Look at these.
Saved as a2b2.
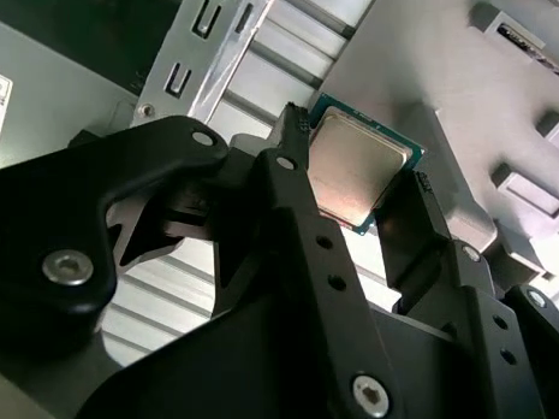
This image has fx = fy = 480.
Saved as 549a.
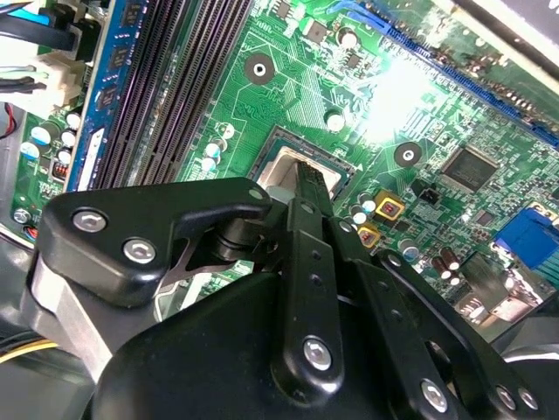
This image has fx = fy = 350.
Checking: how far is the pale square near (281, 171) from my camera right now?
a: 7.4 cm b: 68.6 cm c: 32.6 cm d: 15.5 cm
d: 15.5 cm

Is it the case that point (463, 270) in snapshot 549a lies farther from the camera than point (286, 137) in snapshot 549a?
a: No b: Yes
b: Yes

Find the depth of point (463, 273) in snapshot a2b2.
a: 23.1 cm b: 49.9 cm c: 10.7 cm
c: 10.7 cm

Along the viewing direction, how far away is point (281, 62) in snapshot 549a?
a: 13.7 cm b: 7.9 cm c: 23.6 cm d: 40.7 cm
a: 13.7 cm

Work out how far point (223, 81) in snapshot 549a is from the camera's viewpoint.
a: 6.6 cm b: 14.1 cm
b: 14.1 cm

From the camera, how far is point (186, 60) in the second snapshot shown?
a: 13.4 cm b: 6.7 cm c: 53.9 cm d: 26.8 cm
a: 13.4 cm

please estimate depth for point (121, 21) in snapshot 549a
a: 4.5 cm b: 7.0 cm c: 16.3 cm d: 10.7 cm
d: 10.7 cm

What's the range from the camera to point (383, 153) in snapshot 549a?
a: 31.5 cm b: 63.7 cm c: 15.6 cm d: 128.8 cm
c: 15.6 cm

